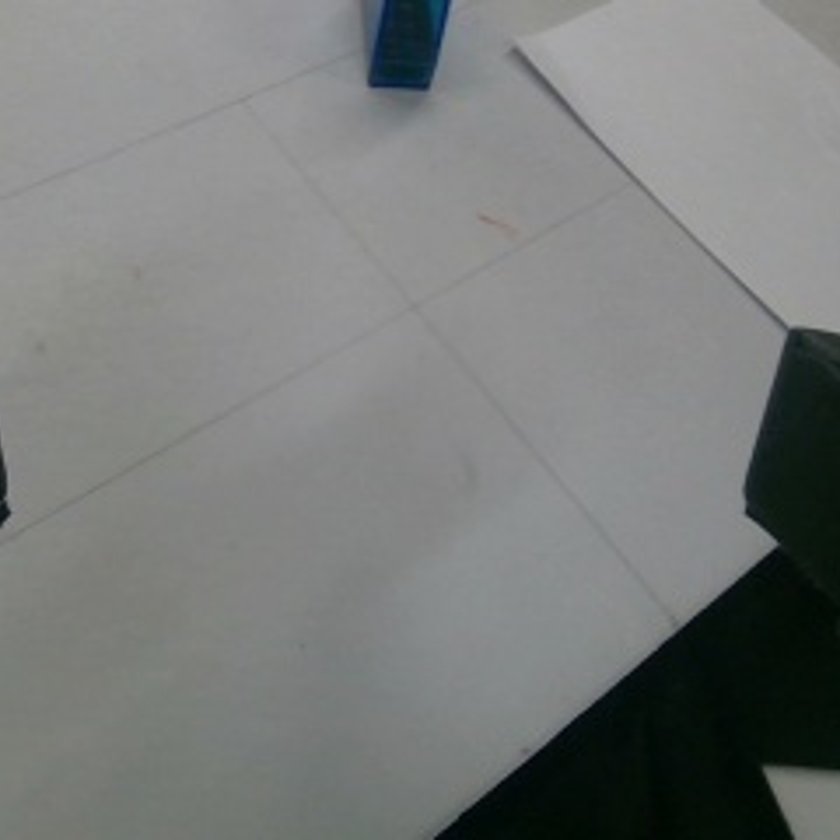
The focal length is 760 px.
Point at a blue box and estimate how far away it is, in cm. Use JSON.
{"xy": [411, 36], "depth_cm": 23.4}
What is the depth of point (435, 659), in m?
0.174
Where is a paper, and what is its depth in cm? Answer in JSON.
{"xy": [789, 159], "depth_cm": 25.4}
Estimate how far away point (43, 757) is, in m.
0.157
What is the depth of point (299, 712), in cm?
16.6
